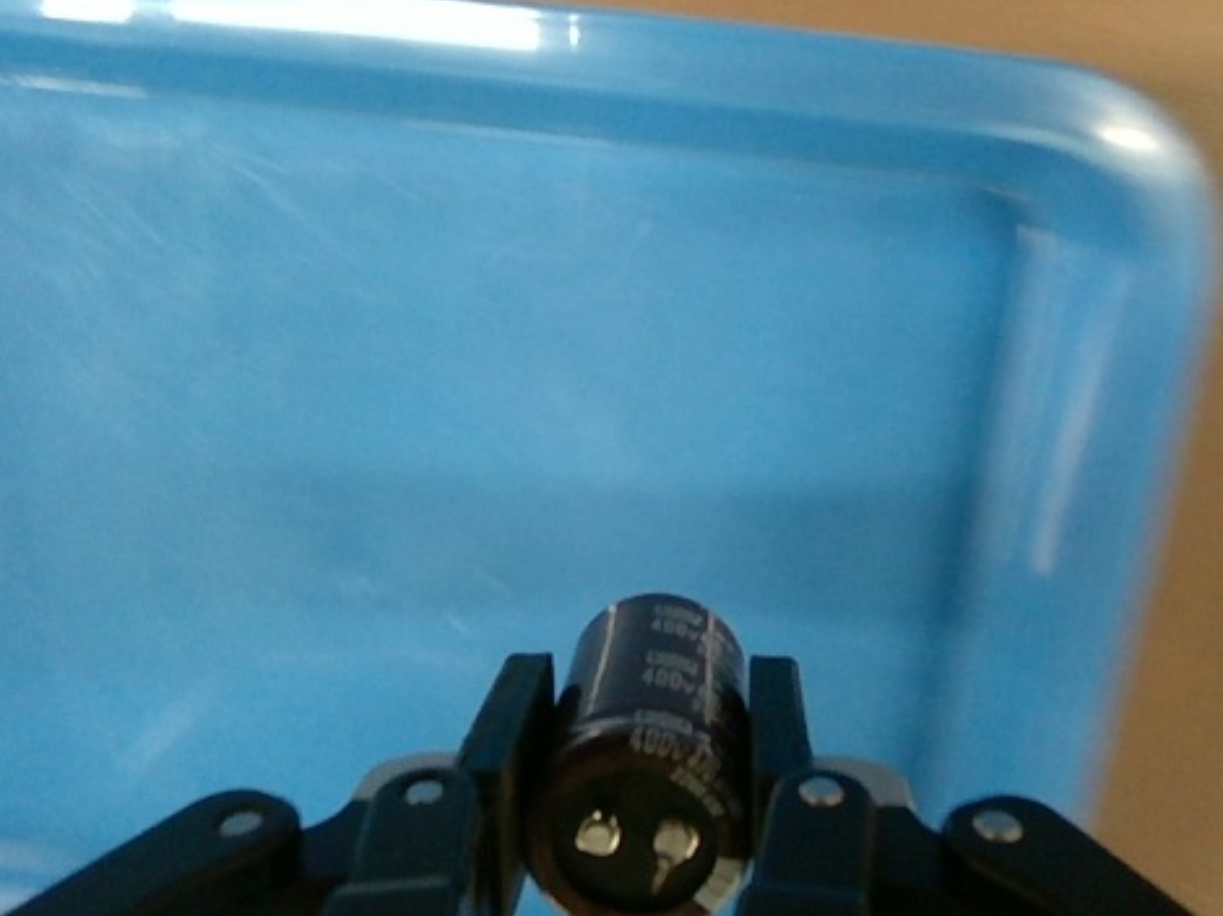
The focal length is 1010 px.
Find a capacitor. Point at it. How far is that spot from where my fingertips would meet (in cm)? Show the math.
Where the fingertips would meet: pixel (647, 751), depth ≈ 16.4 cm
Capacitor: pixel (644, 763), depth ≈ 12.7 cm
Ahead = object depth − fingertip depth = 12.7 − 16.4 = -3.7 cm
Right of the fingertips ≈ 0.2 cm
Down from the fingertips ≈ -1.3 cm
Total distance = √(ahead² + right² + down²) = √((-3.7)² + 0.2² + (-1.3)²) = 3.9 cm
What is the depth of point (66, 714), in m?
0.251
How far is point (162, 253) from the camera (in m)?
0.220
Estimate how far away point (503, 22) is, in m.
0.172
